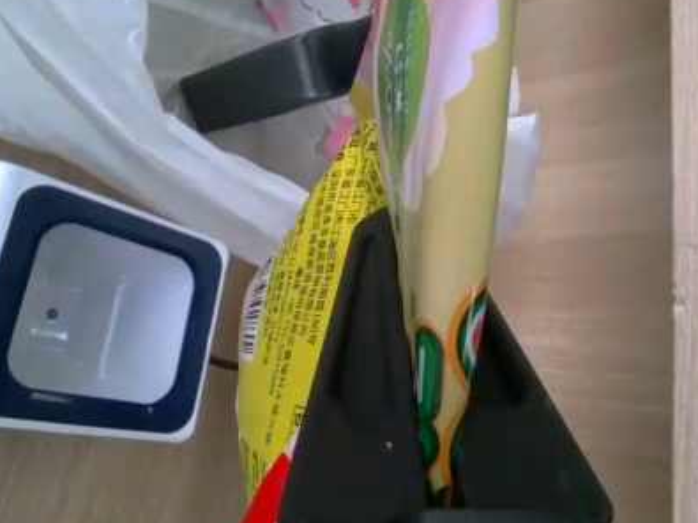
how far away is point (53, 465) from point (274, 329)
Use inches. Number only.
7.6
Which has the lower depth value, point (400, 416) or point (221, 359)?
point (400, 416)
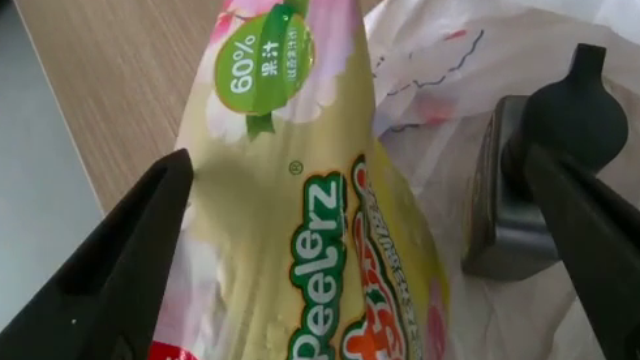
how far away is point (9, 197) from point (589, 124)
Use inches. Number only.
56.4
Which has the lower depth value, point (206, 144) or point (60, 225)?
point (206, 144)
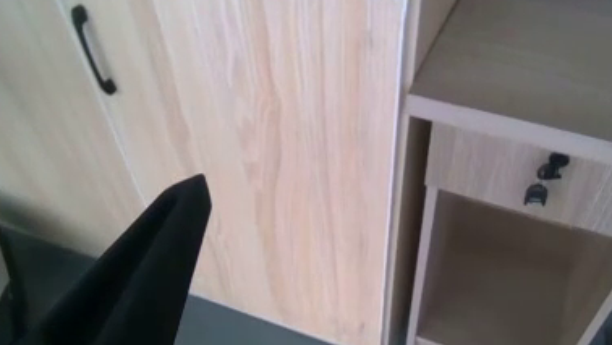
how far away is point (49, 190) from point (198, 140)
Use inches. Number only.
18.6
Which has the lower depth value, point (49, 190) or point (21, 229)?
point (49, 190)
